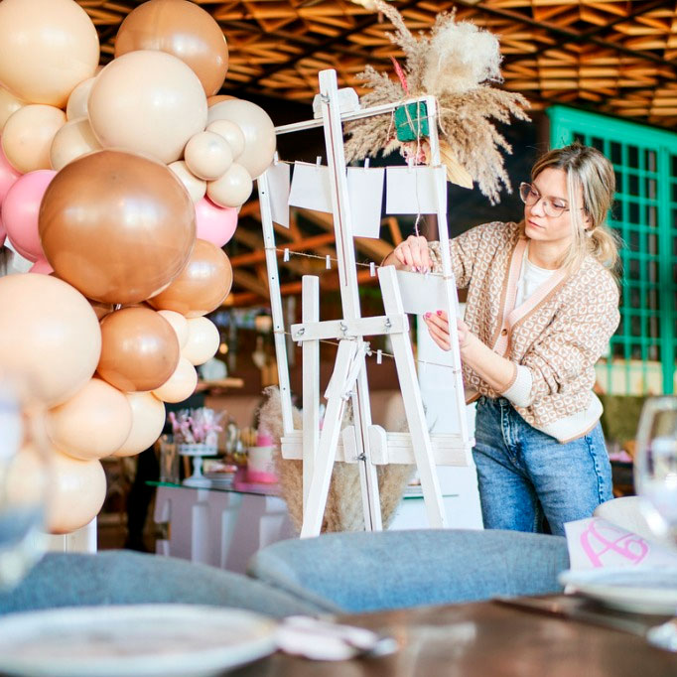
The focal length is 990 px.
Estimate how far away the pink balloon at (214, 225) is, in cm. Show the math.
Edge pixels: (205, 197), (205, 241)
Physical size ~ 11.3 cm
Size in the image = 241 - 197 = 44 px
Depth = focal length * physical size / size in the image = 990 * 11.3 / 44 = 254.2 cm
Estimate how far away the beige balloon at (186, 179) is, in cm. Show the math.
Edge pixels: (175, 161), (202, 199)
Physical size ~ 10.9 cm
Size in the image = sqrt((202 - 175)**2 + (199 - 161)**2) = 47 px
Depth = focal length * physical size / size in the image = 990 * 10.9 / 47 = 229.6 cm
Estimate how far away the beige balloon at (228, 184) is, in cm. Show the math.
Edge pixels: (213, 203), (249, 173)
Physical size ~ 11.6 cm
Size in the image = sqrt((249 - 213)**2 + (203 - 173)**2) = 47 px
Depth = focal length * physical size / size in the image = 990 * 11.6 / 47 = 244.3 cm
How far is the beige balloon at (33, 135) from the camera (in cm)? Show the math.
Edge pixels: (32, 104), (32, 171)
Physical size ~ 15.9 cm
Size in the image = 171 - 104 = 67 px
Depth = focal length * physical size / size in the image = 990 * 15.9 / 67 = 234.9 cm
